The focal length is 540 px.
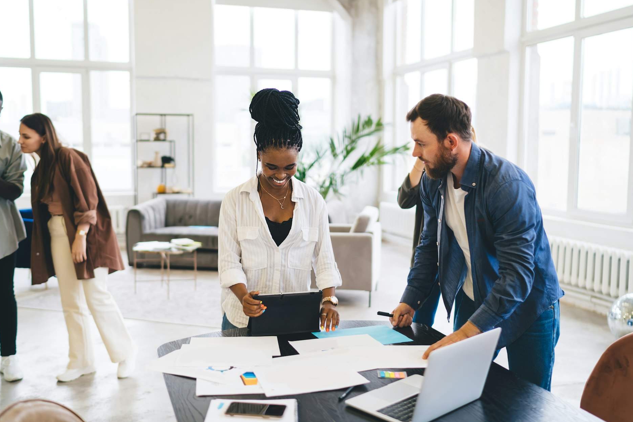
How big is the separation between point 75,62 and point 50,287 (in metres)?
3.96

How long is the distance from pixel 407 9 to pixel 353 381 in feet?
25.6

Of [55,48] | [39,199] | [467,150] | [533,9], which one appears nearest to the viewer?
[467,150]

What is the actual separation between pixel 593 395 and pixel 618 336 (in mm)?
2508

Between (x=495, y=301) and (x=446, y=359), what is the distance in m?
0.51

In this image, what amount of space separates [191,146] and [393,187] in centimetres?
322

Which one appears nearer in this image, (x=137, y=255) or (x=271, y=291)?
(x=271, y=291)

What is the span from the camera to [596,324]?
444 cm

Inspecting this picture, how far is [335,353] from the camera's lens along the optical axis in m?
1.60

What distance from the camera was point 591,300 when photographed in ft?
15.9

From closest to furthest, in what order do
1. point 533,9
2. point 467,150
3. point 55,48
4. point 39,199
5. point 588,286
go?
point 467,150 → point 39,199 → point 588,286 → point 533,9 → point 55,48

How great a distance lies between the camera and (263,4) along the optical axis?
8.53 meters

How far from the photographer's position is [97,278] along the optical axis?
3131 millimetres

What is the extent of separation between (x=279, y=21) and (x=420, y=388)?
8266 millimetres

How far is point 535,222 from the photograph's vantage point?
1656 mm

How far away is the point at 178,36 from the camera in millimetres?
7937

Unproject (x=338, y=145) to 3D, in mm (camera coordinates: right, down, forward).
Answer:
(341, -1022, 8502)

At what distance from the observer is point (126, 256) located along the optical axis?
23.7 ft

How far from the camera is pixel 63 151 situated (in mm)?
3012

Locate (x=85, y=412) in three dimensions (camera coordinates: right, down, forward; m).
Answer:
(-1.21, 1.05, 2.81)

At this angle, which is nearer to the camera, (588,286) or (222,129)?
(588,286)

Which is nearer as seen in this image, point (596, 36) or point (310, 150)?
point (596, 36)

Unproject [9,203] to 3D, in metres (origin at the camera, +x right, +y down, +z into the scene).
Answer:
(-1.81, -0.05, 3.18)
